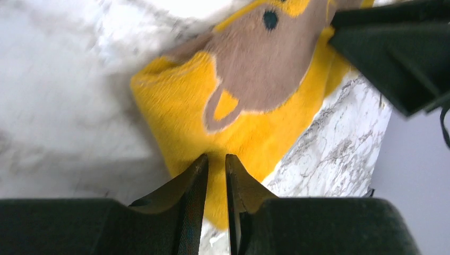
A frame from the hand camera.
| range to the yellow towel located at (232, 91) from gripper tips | 1.7 inches |
